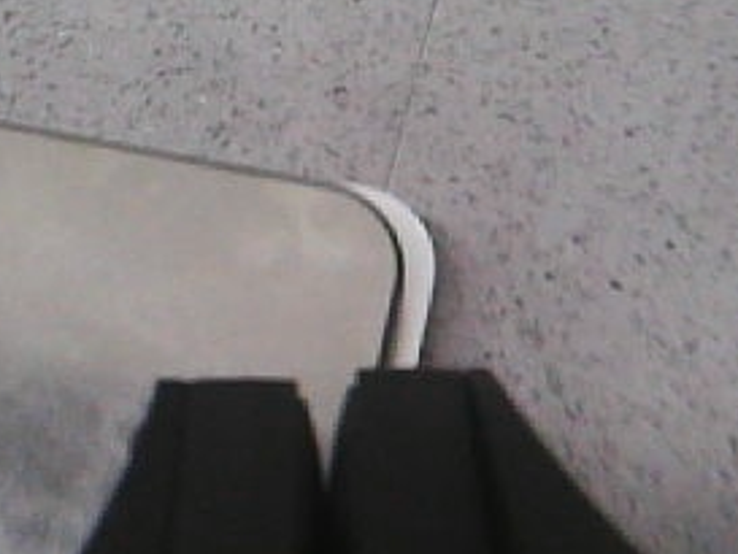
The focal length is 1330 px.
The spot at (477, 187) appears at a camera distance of 344 mm.
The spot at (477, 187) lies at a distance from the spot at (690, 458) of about 82 mm.
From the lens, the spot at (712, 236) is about 340 mm away.
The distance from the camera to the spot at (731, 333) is 329 mm.
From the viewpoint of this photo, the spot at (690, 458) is 317 mm away.
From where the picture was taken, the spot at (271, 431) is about 101 mm away.
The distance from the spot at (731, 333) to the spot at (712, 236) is 26 mm.
